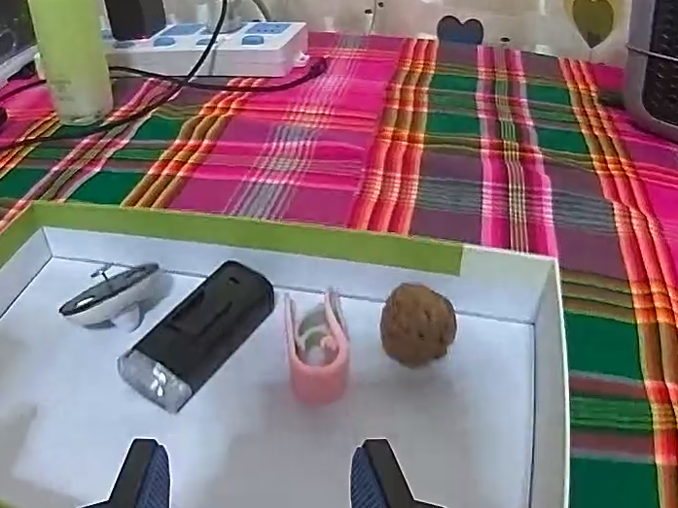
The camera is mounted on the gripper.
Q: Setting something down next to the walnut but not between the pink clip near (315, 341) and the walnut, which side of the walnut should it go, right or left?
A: right
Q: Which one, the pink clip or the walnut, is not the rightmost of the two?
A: the pink clip
